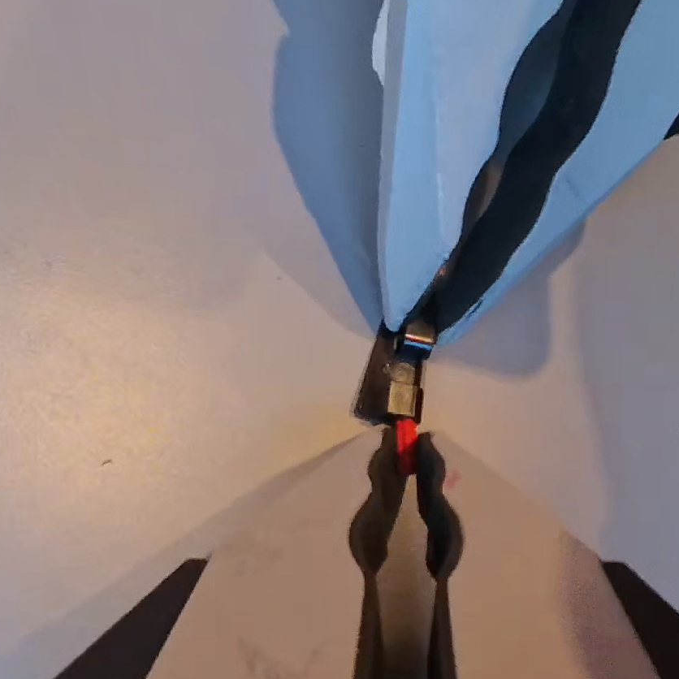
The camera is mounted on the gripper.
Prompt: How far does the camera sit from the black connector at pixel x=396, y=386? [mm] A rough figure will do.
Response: ~156 mm

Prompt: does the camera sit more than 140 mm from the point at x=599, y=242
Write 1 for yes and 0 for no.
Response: 1

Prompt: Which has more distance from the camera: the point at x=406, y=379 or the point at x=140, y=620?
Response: the point at x=406, y=379

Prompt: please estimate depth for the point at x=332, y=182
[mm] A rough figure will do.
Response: ~172 mm

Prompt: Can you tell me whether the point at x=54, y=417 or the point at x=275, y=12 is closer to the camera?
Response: the point at x=54, y=417

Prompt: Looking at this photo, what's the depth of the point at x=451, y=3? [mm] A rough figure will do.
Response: ~128 mm

